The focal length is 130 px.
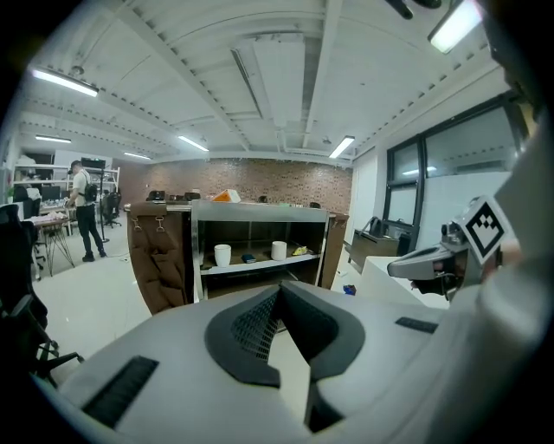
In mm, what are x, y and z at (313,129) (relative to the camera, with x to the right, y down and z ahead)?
(837, -2128, 2679)

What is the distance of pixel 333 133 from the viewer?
2687mm

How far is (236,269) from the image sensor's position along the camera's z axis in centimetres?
60.4

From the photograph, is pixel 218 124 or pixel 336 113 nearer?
pixel 336 113

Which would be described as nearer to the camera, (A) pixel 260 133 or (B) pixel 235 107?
(B) pixel 235 107

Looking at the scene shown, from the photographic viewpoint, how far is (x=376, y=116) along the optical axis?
171.6 cm

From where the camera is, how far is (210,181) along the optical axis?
403.4 cm

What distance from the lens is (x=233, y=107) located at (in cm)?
204.7

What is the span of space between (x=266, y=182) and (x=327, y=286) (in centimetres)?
362.2

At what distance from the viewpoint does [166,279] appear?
1.497 ft

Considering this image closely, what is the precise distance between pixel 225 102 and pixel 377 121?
2995 mm

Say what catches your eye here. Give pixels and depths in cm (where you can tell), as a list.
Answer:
- shelf (260, 209): 57.7 cm
- person (84, 221)

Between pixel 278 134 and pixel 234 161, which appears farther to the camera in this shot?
pixel 234 161

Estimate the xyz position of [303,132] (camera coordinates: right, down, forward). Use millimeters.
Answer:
(596, -2081, 2747)

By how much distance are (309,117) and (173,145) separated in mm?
4411

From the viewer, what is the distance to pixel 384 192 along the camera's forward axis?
2641 mm

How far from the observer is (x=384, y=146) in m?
2.470

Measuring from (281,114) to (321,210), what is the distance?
6.829 ft
